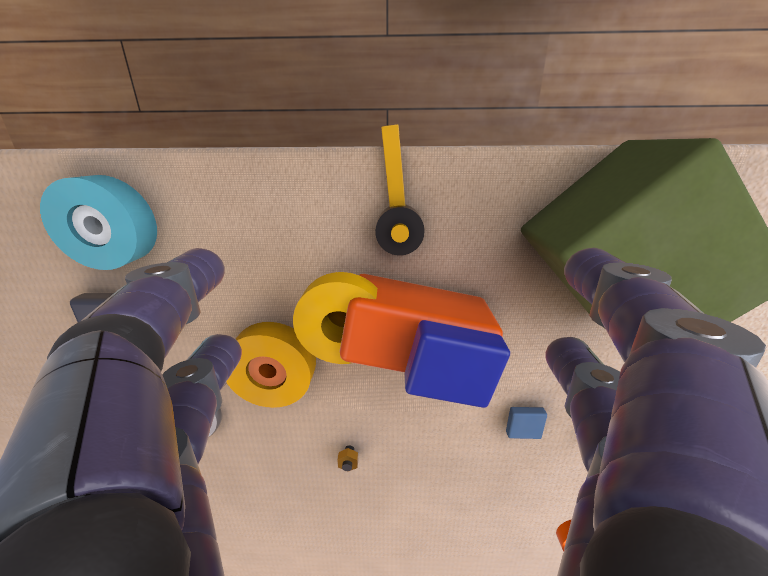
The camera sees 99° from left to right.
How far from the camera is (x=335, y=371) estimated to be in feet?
1.572

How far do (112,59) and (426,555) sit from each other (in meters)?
1.510

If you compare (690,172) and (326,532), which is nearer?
(690,172)

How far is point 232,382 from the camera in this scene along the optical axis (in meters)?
0.448

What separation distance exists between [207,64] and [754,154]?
119.5 centimetres

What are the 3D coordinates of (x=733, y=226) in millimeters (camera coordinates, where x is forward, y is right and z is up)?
(272, 291, 51)

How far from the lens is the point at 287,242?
40.2 cm

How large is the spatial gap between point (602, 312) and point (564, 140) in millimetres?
1109

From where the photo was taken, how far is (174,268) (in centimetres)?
11.8

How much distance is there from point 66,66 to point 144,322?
4.561ft

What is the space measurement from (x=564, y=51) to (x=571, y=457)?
1.025m

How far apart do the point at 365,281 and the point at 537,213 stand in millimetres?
213

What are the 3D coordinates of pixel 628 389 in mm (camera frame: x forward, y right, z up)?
(64, 48, -20)

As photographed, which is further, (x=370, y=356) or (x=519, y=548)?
(x=519, y=548)

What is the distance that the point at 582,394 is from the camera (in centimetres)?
12.3

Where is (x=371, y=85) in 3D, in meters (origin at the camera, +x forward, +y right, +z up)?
(0.952, -0.036, 0.591)

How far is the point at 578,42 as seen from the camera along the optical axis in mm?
897

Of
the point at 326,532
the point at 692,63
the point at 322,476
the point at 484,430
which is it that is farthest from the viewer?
the point at 692,63

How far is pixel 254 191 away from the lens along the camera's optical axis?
0.379 m

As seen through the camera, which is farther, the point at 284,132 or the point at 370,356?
the point at 284,132

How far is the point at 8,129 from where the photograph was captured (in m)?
1.028

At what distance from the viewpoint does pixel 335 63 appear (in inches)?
36.74

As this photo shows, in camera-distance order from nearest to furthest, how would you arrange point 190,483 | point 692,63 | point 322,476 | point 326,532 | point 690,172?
point 190,483 → point 690,172 → point 322,476 → point 326,532 → point 692,63
